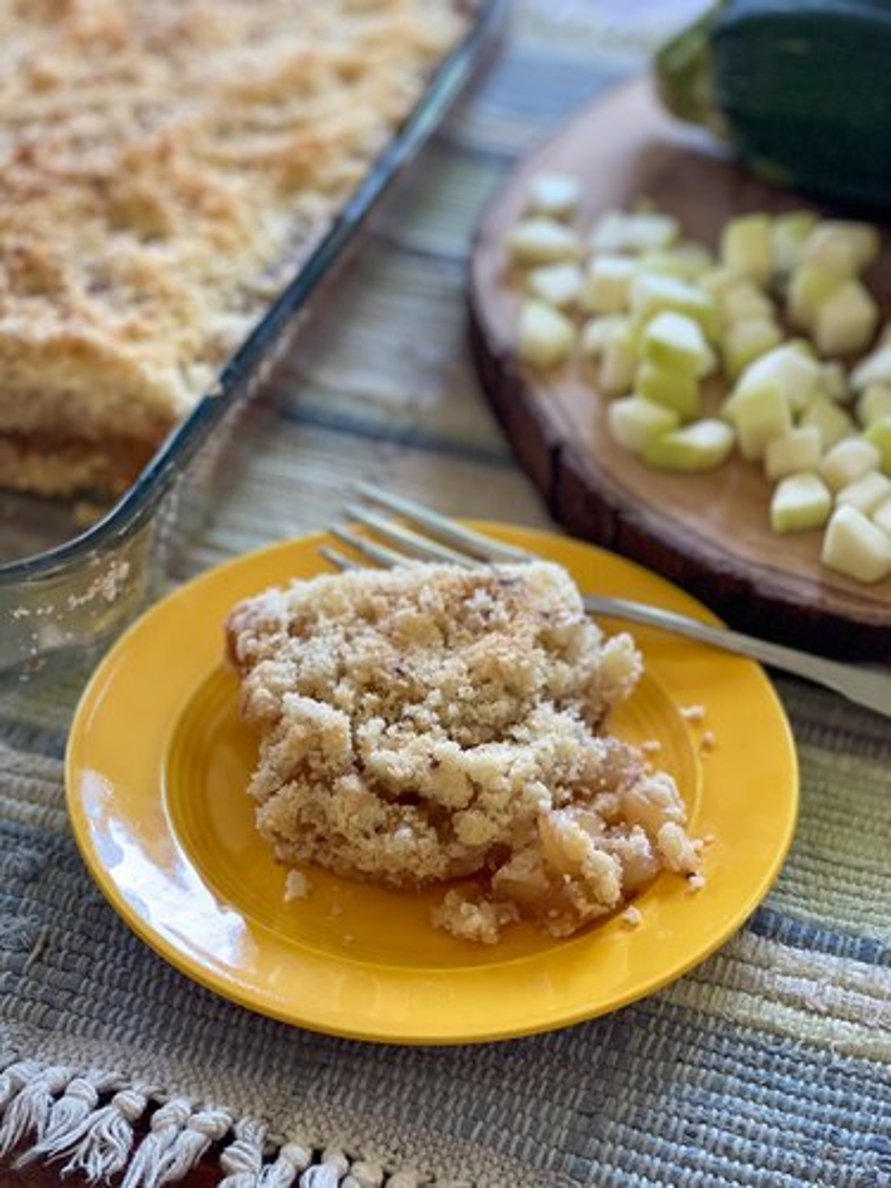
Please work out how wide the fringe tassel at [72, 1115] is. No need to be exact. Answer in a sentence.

My estimate is 1 centimeter.

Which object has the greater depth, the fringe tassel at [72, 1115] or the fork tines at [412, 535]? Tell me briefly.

The fork tines.

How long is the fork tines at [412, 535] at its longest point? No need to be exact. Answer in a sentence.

My estimate is 6 centimeters.

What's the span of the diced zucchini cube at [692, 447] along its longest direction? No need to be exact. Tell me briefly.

Approximately 3 centimeters.

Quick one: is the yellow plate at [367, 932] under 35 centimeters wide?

Yep.

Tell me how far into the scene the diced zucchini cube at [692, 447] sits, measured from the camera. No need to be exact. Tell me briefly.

Depth: 72 centimeters.

